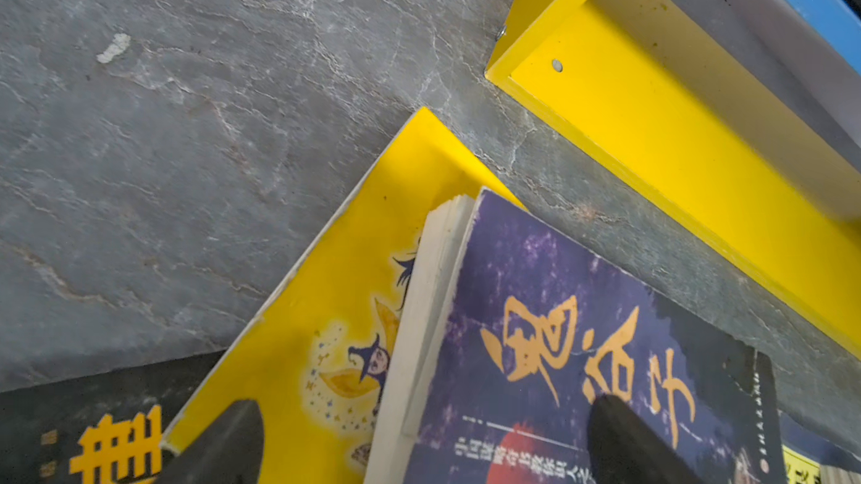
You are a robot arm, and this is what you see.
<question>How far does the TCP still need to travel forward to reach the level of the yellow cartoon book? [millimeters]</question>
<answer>41</answer>
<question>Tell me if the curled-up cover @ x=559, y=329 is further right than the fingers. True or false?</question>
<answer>True</answer>
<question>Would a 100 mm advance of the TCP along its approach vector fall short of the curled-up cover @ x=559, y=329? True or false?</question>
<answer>False</answer>
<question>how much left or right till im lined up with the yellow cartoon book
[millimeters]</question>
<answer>left: 37</answer>
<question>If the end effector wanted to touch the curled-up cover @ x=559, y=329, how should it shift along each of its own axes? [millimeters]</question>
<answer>right: 56, down: 28 and forward: 57</answer>
